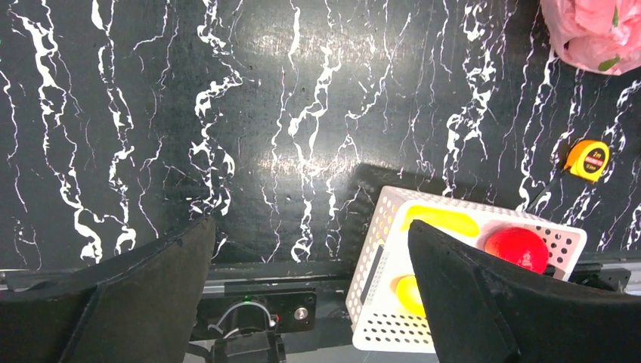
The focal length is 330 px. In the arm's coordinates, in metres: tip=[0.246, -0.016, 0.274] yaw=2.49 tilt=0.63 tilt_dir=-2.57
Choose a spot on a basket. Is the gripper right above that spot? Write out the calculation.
Basket: at (390, 330)
Where the gripper would land: (260, 138)
Gap right in the image ≈ 0.164 m
Gap up in the image ≈ -0.269 m
Image right, in the arm's axes = (cos(yaw), sin(yaw)) = (cos(2.49), sin(2.49)) = (-0.795, 0.606)
Image up, in the arm's axes = (-sin(yaw), cos(yaw)) = (-0.606, -0.795)
Move = gap right × image right + gap up × image up = 0.164 × (-0.795, 0.606) + (-0.269) × (-0.606, -0.795) = (0.033, 0.313) m
Target = tip + move = (0.246, -0.016) + (0.033, 0.313) = (0.279, 0.297) m
Distance to move = √(0.033² + 0.313²) = 0.315 m
Lined up (within 0.02 m)? 0.315 ≥ 0.02, so no
